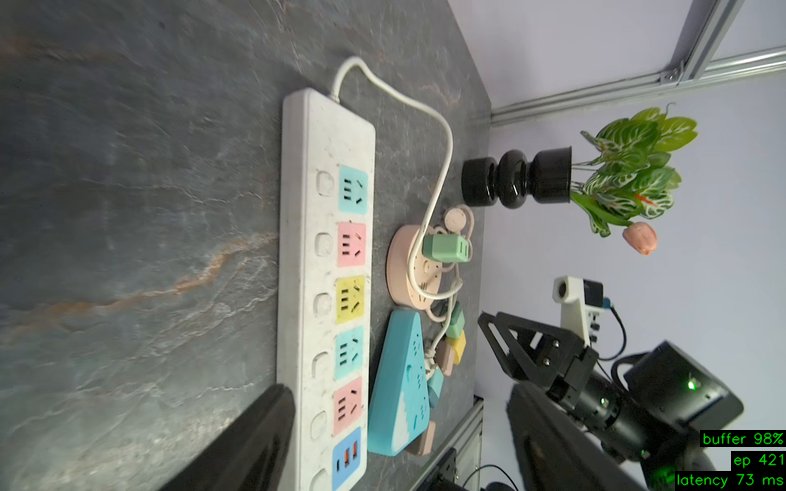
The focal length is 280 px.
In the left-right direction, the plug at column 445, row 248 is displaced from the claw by 0.06 metres to the right.
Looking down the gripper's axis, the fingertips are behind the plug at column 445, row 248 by 0.22 metres.
